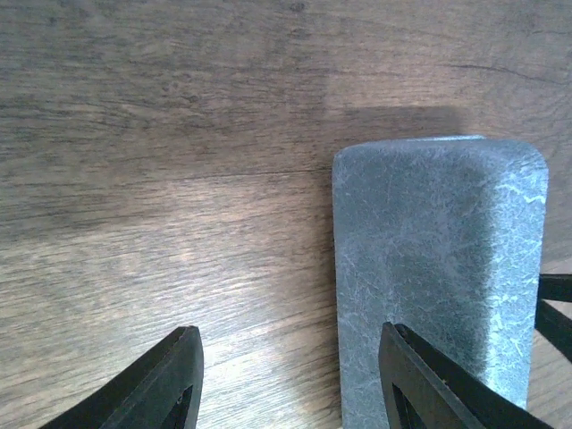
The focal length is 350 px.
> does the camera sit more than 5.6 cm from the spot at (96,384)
yes
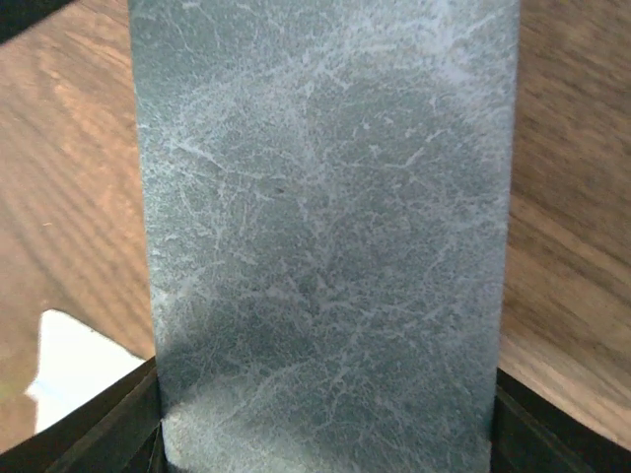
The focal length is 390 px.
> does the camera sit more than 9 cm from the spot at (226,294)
no
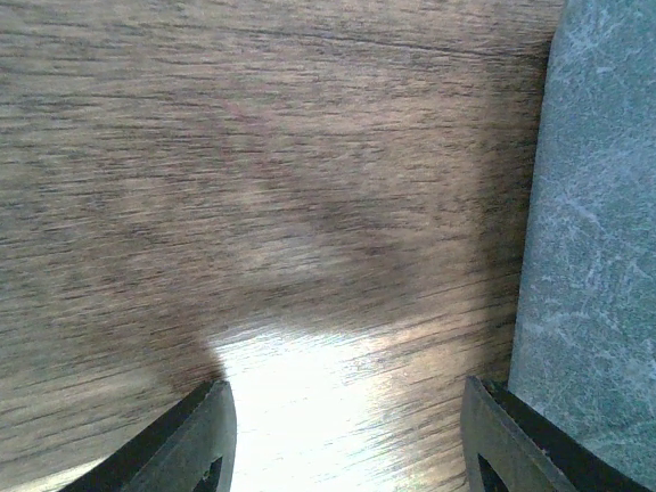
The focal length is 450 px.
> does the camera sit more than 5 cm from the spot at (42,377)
yes
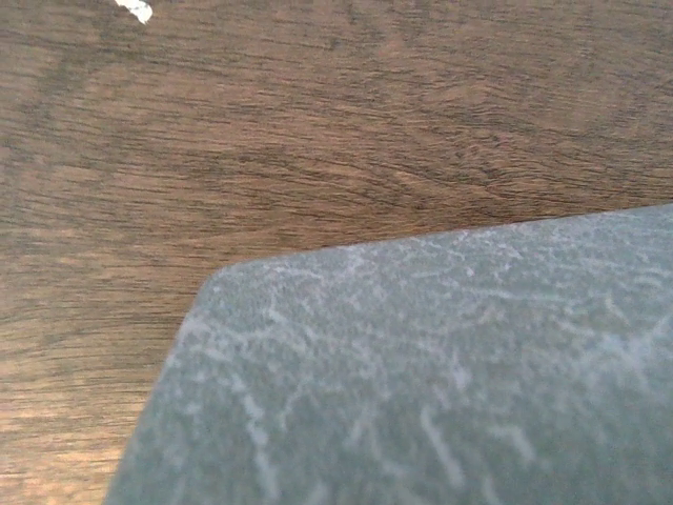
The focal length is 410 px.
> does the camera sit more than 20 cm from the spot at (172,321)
no
